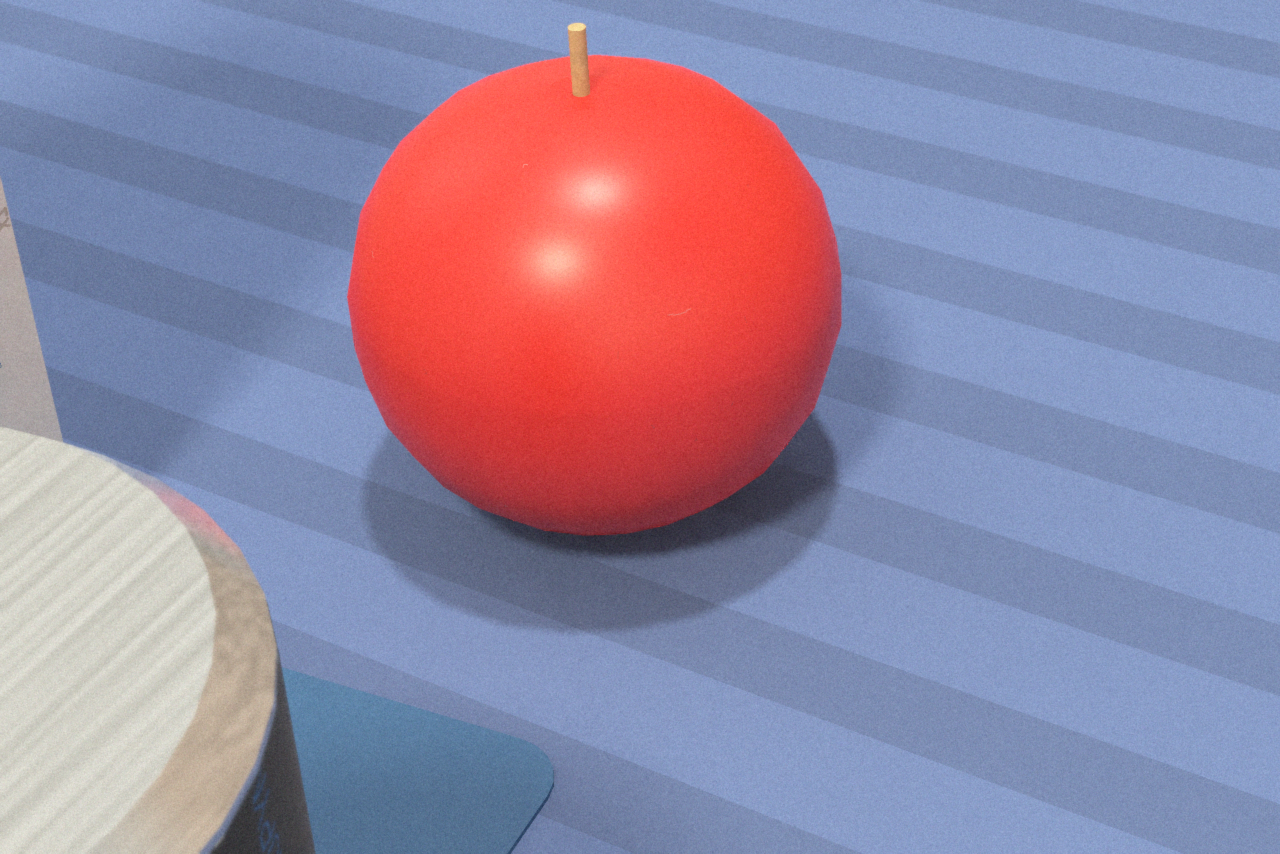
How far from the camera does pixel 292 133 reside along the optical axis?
1.545ft

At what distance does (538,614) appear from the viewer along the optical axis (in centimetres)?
35.0

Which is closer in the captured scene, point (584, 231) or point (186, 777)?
point (186, 777)

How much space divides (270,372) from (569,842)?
0.403ft

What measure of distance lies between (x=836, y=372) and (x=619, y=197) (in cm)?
8.3

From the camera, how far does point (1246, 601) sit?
34.5cm

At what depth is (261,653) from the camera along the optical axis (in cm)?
18.2

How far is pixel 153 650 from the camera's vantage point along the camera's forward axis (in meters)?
0.178

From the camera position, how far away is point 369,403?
0.395 metres

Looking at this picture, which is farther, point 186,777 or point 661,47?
point 661,47

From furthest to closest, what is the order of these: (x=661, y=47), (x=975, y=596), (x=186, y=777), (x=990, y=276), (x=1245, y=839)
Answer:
(x=661, y=47), (x=990, y=276), (x=975, y=596), (x=1245, y=839), (x=186, y=777)

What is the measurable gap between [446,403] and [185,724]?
0.532ft

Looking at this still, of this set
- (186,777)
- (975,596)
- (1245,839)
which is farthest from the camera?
(975,596)

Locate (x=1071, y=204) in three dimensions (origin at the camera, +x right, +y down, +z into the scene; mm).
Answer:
(78, -40, 435)

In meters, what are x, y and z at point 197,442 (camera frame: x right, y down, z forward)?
(-0.072, 0.003, 0.389)

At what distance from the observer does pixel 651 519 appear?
0.345 m

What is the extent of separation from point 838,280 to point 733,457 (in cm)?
3.1

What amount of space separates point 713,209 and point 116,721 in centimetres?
17.0

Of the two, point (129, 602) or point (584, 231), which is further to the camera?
point (584, 231)

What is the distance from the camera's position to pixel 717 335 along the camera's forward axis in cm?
32.6

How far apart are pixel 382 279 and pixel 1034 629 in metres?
0.105

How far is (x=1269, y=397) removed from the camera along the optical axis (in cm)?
38.4

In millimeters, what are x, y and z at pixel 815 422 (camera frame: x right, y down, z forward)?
(28, -1, 385)
